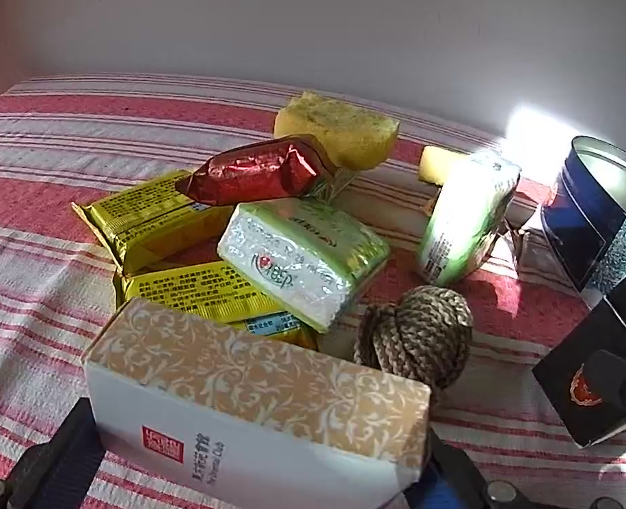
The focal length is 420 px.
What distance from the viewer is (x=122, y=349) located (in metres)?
0.08

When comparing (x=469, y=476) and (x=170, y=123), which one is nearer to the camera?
(x=469, y=476)

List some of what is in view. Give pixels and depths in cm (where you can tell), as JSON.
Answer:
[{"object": "rope ball", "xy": [417, 333]}, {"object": "gold-and-white box", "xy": [260, 409], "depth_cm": 7.5}]

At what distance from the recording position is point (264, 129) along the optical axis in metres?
0.34

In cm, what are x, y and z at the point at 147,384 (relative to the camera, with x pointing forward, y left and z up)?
(7.4, 3.2, -2.5)

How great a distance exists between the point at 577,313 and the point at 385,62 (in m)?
0.32

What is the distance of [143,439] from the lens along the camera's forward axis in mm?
83

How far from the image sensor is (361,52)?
0.41 m

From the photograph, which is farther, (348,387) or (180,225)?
(180,225)

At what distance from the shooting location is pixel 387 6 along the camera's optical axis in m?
0.38

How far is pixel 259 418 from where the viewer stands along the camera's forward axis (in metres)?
0.07

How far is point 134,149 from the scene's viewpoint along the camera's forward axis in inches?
11.15

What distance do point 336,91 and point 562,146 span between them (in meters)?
0.28

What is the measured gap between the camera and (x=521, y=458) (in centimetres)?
14.8

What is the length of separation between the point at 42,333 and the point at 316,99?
205 millimetres

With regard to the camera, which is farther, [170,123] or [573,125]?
[573,125]

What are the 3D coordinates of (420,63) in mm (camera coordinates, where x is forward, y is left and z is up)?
(413, -122, 206)

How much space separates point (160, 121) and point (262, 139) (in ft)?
0.29
